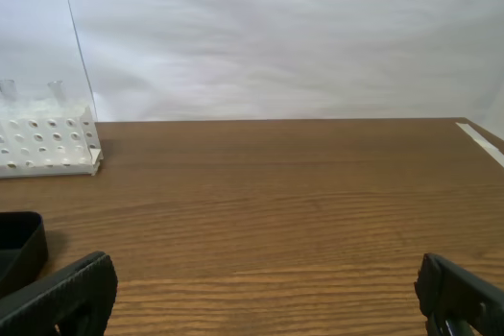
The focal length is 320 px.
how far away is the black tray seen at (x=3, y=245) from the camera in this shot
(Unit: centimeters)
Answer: 31.6
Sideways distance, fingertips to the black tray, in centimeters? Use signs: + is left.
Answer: 26.9
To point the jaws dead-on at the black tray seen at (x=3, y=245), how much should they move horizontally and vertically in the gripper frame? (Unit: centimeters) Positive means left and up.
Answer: 26.9, -13.8
